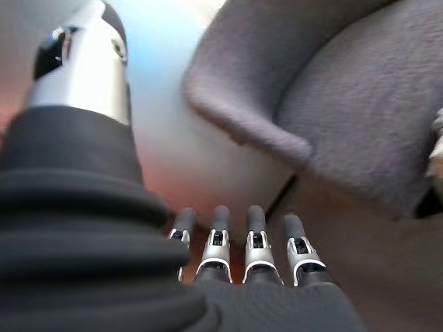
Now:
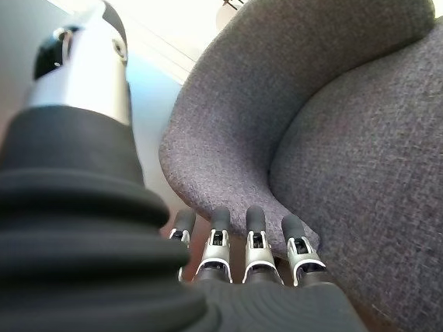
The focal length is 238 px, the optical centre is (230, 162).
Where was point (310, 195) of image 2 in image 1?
[310, 120]
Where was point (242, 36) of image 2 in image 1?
out of view
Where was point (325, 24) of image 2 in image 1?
out of view
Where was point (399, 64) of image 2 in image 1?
[398, 7]
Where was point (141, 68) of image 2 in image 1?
[169, 10]
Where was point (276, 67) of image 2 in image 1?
[292, 14]
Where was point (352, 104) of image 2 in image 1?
[355, 45]
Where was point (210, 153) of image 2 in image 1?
[227, 89]
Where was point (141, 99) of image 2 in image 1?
[167, 40]
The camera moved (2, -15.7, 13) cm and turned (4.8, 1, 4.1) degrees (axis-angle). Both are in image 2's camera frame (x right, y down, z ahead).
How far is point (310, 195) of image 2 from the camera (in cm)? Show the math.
Match in image 1: (310, 120)
Lens distortion: small
Without the rotation = (310, 120) rotated by (-4.8, -1, -4.1) degrees = (302, 135)
Disparity in y = 135 - 195 = -60 px
Pixels from centre = 135 - 162 = -27 px
Depth = (focal length * move down - pixels from centre * move ahead) / disparity = (238 * (-15.7) - (-27) * 13) / (-60) = (-3736.6 - (-351)) / (-60) = -3385.6 / (-60) = 56.4 cm
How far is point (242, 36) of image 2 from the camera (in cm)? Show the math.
Match in image 1: out of view, so can't triangulate
Depth ~ 78.4 cm
